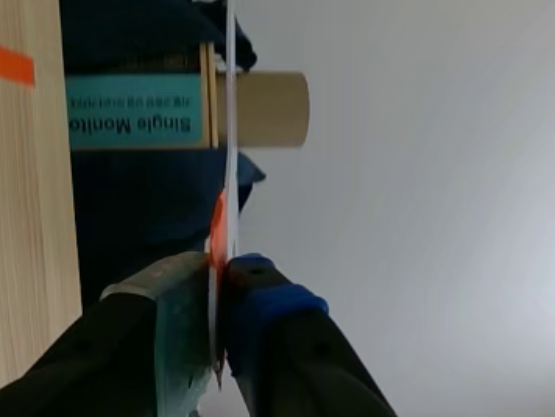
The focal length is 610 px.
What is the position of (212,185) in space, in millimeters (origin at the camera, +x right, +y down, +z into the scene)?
(-61, -21, 581)

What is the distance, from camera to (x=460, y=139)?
53.34 inches

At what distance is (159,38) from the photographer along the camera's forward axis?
553 mm

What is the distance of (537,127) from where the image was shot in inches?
52.11

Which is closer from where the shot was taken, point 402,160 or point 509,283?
point 402,160

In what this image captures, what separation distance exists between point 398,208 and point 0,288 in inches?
49.15

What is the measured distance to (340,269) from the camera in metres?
1.733

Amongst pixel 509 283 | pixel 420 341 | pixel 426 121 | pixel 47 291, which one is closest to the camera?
pixel 47 291

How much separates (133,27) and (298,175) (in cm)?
92.7

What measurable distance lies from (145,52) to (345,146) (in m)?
0.861

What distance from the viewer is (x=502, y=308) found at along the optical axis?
186.9 cm

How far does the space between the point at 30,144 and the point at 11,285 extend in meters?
0.101

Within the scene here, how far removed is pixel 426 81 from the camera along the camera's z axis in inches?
48.99

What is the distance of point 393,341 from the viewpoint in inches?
80.71

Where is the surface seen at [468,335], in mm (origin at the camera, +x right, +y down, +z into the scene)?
(638, 422, 2008)

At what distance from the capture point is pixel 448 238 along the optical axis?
1612 millimetres

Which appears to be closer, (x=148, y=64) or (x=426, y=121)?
(x=148, y=64)

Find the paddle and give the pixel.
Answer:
[233,77]
